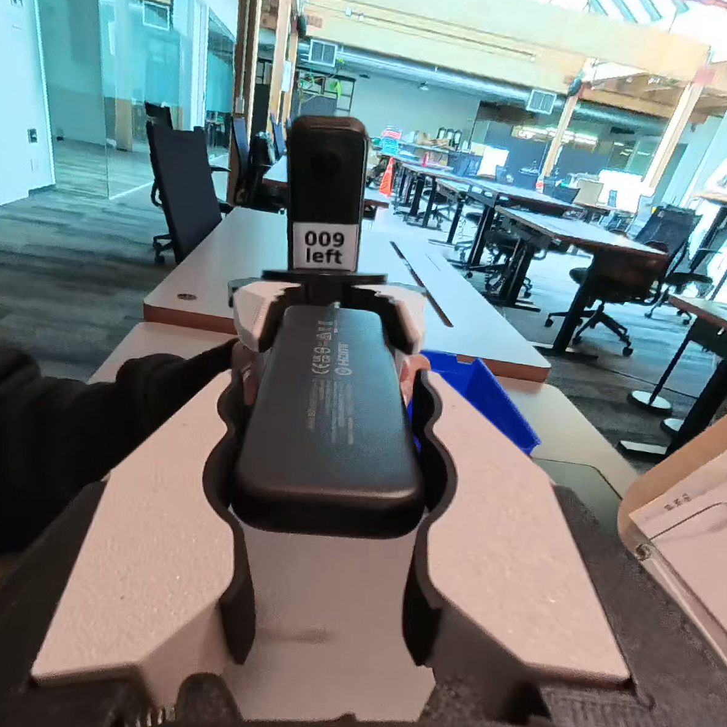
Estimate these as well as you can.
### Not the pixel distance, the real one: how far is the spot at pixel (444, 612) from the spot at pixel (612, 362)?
401.6 centimeters

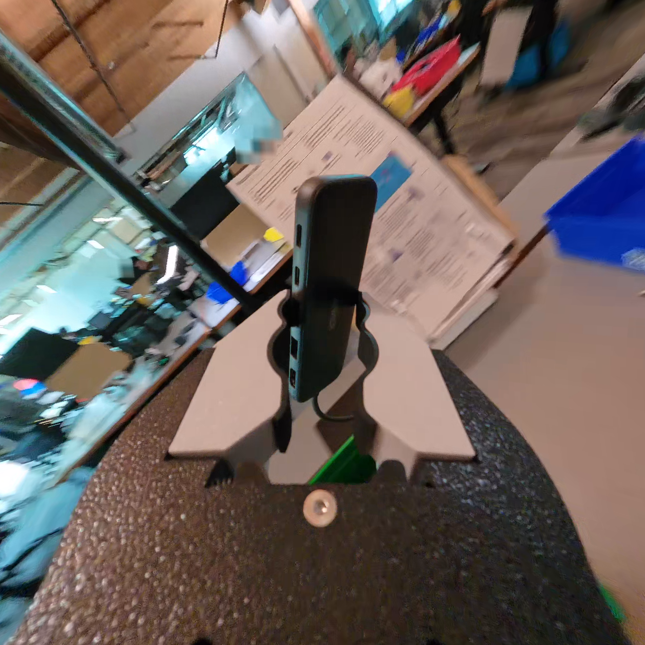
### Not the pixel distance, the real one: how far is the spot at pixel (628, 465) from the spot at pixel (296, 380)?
44.2 centimeters

